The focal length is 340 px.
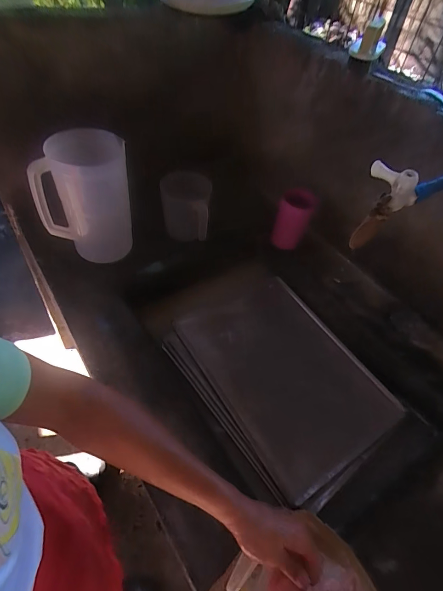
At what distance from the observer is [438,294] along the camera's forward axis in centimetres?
75.3

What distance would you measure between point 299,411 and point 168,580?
2.513ft

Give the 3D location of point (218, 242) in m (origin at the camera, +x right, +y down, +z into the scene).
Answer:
(-0.009, -0.142, 0.922)

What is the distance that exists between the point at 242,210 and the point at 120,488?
0.998 m

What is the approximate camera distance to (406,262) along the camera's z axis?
2.577ft

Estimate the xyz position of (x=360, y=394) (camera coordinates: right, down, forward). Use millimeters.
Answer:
(294, 208, 721)

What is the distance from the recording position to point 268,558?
0.354m

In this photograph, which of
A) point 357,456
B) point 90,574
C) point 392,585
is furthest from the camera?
point 357,456

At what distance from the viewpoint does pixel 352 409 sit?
27.66 inches

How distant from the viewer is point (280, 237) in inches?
36.49

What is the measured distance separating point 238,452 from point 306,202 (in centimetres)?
59.7

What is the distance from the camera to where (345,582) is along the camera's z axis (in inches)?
14.33

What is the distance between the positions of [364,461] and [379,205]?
1.599 ft

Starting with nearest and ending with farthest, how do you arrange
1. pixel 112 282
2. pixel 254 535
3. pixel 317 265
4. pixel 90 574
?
pixel 254 535 < pixel 90 574 < pixel 112 282 < pixel 317 265

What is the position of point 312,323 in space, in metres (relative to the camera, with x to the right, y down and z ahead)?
(0.211, 0.066, 0.794)

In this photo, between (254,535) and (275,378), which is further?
(275,378)

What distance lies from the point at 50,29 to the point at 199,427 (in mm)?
889

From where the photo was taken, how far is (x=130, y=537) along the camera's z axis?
1090 mm

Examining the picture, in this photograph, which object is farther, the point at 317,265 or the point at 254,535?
the point at 317,265

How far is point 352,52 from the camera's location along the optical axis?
27.76 inches

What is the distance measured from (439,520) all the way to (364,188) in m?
0.710

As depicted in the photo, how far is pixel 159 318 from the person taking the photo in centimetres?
81.4
